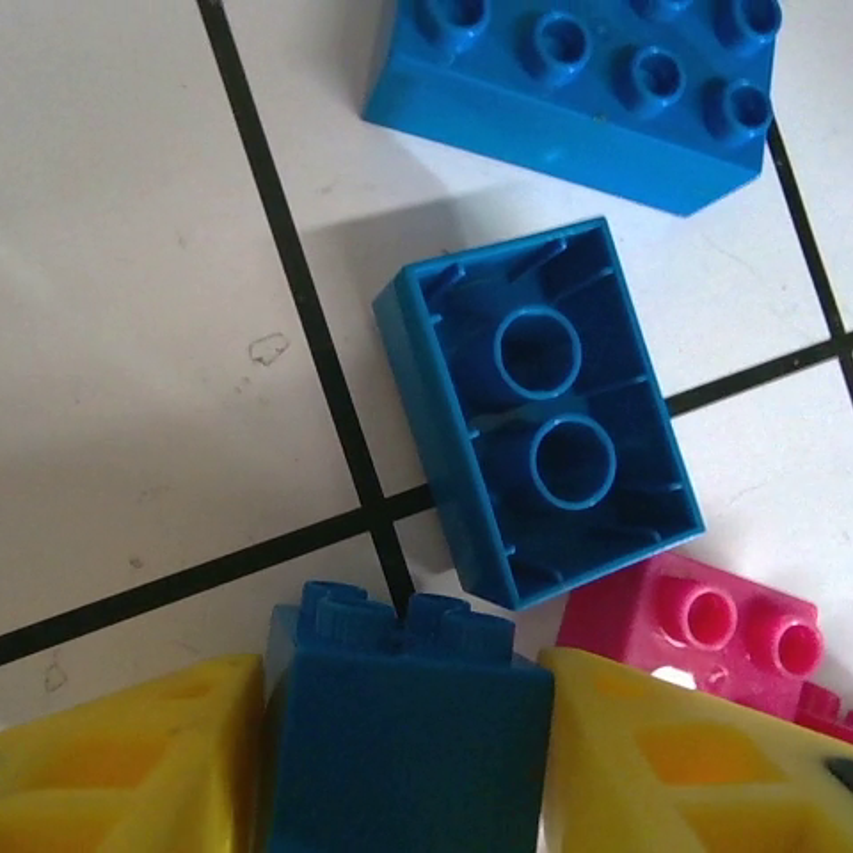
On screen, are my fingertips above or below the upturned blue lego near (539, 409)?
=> The fingertips appear below the upturned blue lego near (539, 409) in the picture.
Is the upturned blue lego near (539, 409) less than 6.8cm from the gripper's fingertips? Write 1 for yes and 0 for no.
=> 1
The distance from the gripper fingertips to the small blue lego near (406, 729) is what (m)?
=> Approximately 0.020m.
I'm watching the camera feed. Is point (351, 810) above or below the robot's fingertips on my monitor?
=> In the image, point (351, 810) is below the robot's fingertips.
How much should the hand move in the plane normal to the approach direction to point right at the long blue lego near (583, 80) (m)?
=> You'd move 0.029m right and 0.073m up.
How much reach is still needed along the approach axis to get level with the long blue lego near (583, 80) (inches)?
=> About 2.0in along the axis.
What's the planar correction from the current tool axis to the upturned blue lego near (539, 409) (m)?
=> Go 0.021m right and 0.030m up.
